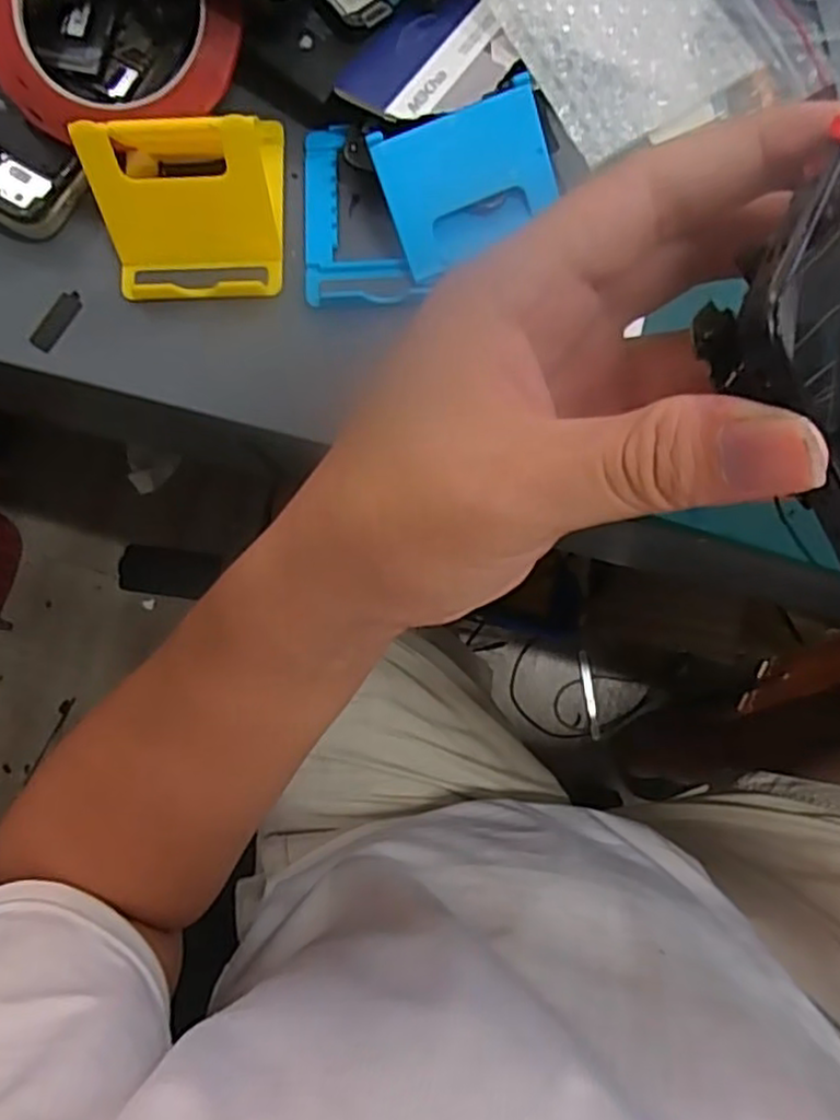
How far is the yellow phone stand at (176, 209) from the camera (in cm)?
30.5
